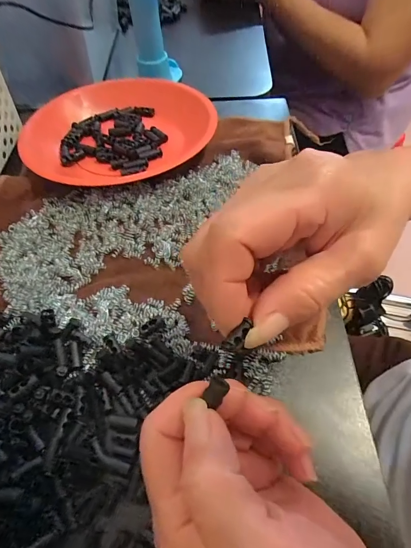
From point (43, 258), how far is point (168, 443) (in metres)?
0.206

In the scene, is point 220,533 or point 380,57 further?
point 380,57

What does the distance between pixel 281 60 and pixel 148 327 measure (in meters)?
0.568

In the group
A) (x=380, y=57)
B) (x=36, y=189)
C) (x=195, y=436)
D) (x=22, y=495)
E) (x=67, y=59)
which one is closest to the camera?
(x=195, y=436)

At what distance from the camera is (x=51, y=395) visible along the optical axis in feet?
0.722

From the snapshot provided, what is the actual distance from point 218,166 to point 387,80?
47.5 cm

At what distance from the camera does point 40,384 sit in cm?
22.1

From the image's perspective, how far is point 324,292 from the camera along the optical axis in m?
0.143

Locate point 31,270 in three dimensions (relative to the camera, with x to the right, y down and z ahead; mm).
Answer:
(-140, -3, 275)

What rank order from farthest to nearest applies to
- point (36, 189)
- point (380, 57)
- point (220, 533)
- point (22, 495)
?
point (380, 57) > point (36, 189) > point (22, 495) > point (220, 533)

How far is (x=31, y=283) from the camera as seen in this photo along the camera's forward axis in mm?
268

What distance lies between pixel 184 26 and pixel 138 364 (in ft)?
2.067

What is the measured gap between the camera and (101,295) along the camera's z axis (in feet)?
0.862

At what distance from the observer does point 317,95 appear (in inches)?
25.52

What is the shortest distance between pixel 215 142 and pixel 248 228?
265mm

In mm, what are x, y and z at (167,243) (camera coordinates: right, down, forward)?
(-32, -26, 290)

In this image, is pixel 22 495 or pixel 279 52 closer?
pixel 22 495

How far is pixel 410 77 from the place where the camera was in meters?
0.635

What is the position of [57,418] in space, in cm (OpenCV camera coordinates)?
(-9.3, 9.1, 21.5)

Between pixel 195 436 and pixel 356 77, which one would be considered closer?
pixel 195 436

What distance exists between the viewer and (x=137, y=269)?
0.281 meters

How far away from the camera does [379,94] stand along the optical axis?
0.634 m

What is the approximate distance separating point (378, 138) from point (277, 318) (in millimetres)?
720
